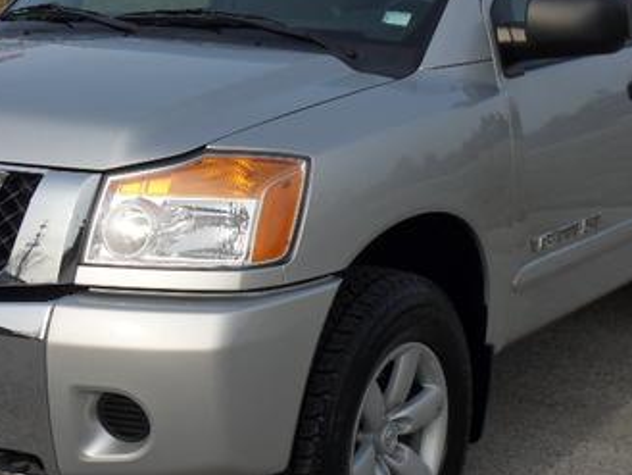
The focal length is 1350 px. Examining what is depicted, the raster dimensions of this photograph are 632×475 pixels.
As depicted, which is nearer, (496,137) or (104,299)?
(104,299)

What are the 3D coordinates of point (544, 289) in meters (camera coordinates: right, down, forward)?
(0.65, 0.15, 3.87)

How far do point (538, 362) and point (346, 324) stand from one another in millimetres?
2325

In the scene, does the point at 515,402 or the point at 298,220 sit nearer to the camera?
the point at 298,220

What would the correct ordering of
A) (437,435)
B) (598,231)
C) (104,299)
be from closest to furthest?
(104,299) < (437,435) < (598,231)

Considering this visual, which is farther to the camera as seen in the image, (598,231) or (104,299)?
(598,231)

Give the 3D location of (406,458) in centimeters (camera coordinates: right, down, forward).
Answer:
(22, 54, 330)

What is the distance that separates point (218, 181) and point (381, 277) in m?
0.53

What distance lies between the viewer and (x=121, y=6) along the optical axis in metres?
4.04

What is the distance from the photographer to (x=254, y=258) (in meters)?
2.77

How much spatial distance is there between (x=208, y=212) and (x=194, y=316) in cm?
23

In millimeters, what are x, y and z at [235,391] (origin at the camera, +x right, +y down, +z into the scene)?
(-162, 309, 2703)

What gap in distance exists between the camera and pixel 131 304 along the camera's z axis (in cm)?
270

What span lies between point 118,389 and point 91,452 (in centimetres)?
18

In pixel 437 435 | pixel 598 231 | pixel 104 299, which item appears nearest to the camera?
pixel 104 299

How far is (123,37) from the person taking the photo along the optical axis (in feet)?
12.1

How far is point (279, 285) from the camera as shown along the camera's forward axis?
2.80 m

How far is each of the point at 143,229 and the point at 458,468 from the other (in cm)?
119

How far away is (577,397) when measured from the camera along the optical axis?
15.6ft

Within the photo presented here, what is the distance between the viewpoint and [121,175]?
9.01 ft

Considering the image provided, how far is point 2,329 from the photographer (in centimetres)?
270

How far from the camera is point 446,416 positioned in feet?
11.2

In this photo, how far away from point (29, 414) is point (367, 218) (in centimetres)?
85
